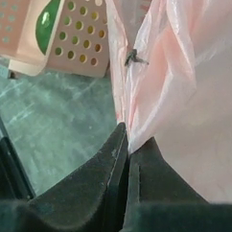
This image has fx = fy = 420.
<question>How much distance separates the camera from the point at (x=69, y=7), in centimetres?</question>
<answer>38.4 centimetres</answer>
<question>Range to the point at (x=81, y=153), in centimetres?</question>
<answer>46.1 centimetres</answer>
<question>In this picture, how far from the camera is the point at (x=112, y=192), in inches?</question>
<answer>3.5 inches</answer>
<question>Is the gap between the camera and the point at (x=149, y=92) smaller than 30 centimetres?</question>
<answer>yes</answer>
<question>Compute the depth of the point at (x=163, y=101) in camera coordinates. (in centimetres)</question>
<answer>12.3 centimetres</answer>
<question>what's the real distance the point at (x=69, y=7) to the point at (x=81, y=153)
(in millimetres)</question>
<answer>162 millimetres</answer>
